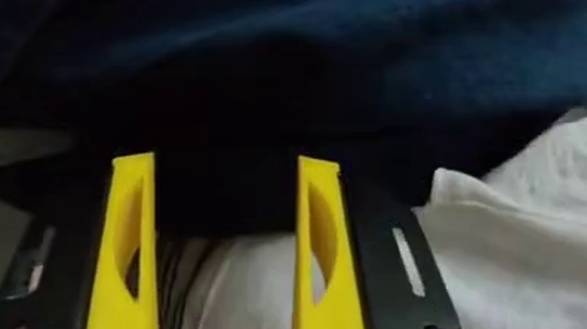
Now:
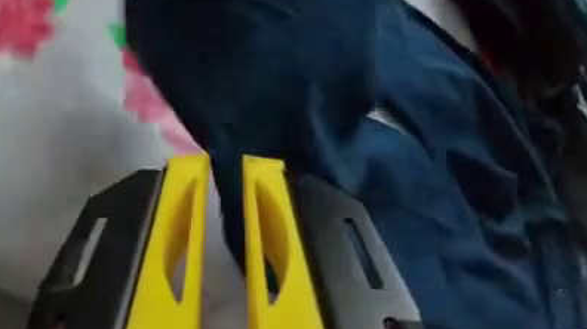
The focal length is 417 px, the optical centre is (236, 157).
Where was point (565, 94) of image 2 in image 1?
out of view
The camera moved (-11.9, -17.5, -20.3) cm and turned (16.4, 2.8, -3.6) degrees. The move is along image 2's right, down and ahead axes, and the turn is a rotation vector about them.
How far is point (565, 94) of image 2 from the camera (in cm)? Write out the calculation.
Match in image 1: out of view, so can't triangulate
Depth by eye ~ 73.8 cm
